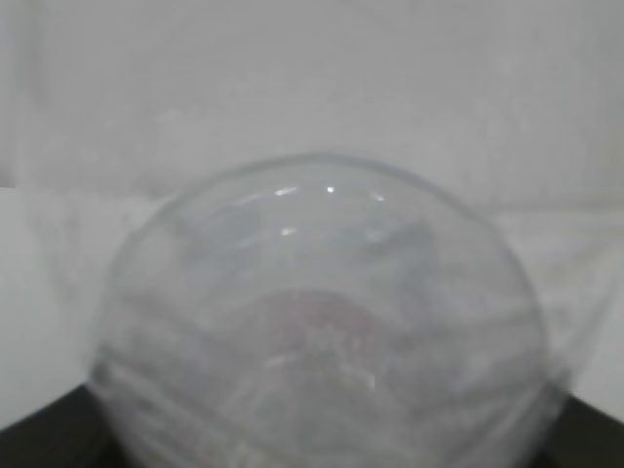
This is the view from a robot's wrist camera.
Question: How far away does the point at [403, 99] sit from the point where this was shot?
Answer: 268mm

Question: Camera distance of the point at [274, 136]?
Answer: 288mm

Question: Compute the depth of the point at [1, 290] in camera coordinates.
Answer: 241mm

